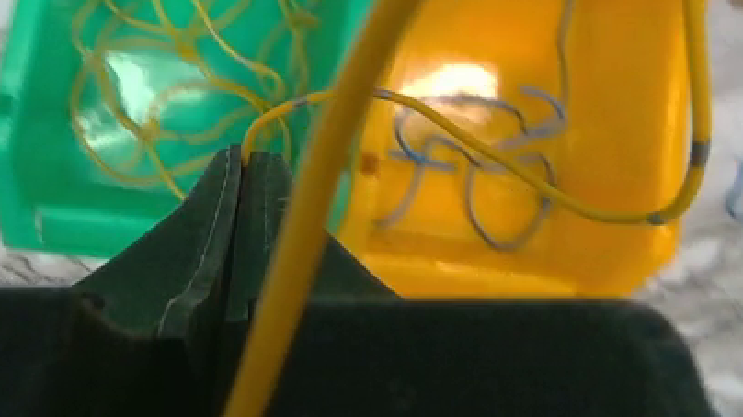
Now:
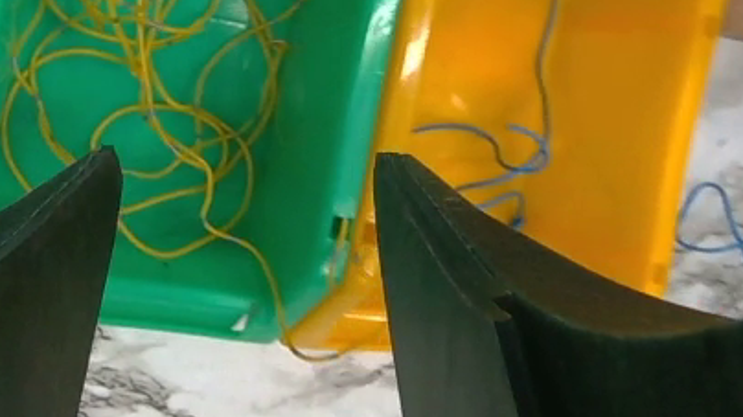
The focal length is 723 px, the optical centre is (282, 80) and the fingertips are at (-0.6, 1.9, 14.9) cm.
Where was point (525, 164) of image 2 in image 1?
[544, 128]
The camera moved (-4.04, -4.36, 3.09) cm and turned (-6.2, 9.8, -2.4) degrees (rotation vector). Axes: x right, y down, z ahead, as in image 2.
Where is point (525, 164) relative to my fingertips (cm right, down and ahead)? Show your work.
Match in image 1: (544, 128)
Lens distortion: small
Corrected for the turn = (544, 128) rotated by (6.2, -9.8, 2.4) degrees = (410, 57)
Shift in x = 410 - 525 = -115 px
Pixels from centre = 410 - 282 = 128 px
Depth = (focal length × move right - pixels from centre × move ahead) / shift = (723 × (-4.04) - 128 × 3.09) / (-115) = (-2920.92 - 395.52) / (-115) = -3316.44 / (-115) = 28.8 cm
Right of the camera = (x - centre x) × depth / focal length = (525 - 282) × 28.8 / 723 = 9.7 cm
Down from the camera = (y - centre y) × depth / focal length = (164 - 80) × 28.8 / 723 = 3.3 cm
From the fingertips = (right, down, depth) - fingertips = (9.7, 3.3, 28.8) - (-0.6, 1.9, 14.9) = (10.3, 1.4, 13.9) cm
If I closed now, would that point be between the fingertips? no
